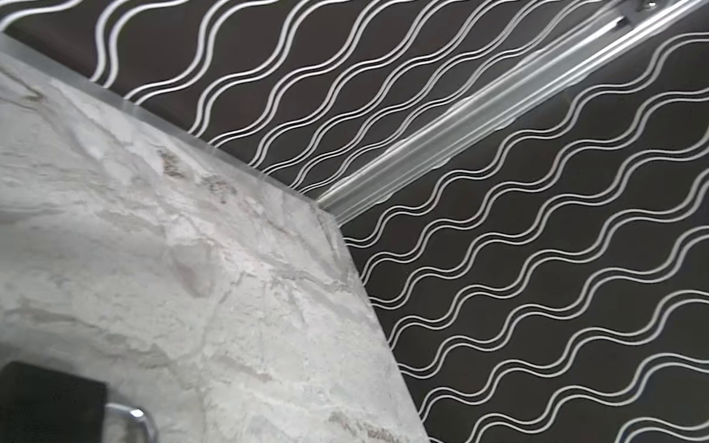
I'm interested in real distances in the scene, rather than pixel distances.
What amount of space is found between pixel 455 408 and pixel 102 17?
459 mm

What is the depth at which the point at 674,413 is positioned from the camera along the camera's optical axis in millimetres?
386

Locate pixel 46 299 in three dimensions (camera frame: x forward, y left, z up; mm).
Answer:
(103, 90, -21)

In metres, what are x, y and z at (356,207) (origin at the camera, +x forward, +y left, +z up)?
(0.518, 0.001, 0.016)

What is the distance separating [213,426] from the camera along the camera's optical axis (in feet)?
0.450

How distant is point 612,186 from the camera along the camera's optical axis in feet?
1.436

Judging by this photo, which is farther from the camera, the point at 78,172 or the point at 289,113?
the point at 289,113

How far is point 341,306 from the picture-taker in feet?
1.014

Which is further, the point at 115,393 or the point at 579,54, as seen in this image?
the point at 579,54

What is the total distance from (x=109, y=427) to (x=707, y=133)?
523mm

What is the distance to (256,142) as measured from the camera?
1.069ft

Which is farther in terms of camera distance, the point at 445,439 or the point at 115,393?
the point at 445,439

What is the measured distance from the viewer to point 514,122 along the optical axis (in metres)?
0.484

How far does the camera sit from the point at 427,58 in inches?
14.34

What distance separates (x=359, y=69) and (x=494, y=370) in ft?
1.064

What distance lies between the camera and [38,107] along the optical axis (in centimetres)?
13.2

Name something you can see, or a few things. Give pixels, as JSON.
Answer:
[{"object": "small metal ring", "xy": [151, 442]}]

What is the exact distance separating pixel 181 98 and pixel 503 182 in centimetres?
35.9
